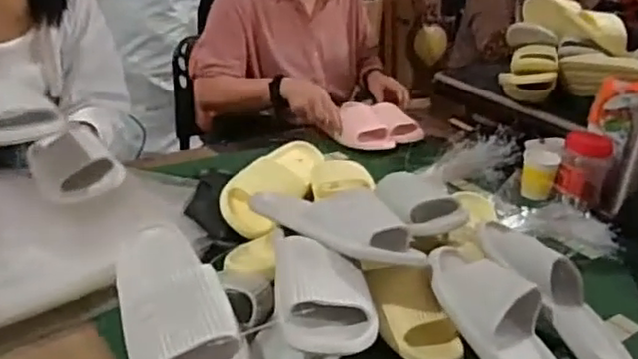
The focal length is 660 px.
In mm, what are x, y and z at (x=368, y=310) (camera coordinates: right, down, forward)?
(56, 148, 746)

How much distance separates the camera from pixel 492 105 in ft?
5.455

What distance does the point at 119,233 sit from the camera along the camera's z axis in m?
0.956

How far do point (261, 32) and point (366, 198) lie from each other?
3.053 ft

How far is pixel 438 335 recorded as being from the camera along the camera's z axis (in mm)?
826

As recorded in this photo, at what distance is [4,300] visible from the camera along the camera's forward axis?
2.694 feet

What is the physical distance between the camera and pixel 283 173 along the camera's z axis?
1.064m

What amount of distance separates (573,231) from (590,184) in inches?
8.46

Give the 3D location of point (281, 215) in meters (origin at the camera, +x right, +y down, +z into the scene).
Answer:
(-0.051, 0.049, 0.911)

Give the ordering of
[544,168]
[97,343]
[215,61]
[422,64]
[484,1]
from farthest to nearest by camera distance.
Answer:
[422,64] → [484,1] → [215,61] → [544,168] → [97,343]

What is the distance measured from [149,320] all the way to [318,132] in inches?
34.46

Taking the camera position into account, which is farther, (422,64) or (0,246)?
(422,64)

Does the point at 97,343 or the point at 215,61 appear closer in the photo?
the point at 97,343

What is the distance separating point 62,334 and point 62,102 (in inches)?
26.35

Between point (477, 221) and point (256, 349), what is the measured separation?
38.5 cm

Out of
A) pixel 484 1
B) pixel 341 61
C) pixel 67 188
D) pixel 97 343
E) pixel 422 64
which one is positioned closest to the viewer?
pixel 97 343

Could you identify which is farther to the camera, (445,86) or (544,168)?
(445,86)

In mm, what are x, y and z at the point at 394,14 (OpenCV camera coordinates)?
(313, -685, 2685)

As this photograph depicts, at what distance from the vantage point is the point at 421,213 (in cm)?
93.3

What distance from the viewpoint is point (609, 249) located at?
3.793 ft

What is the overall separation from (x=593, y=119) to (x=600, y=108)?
0.031 m

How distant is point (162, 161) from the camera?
134.6 cm

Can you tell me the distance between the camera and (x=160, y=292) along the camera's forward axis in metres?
0.734
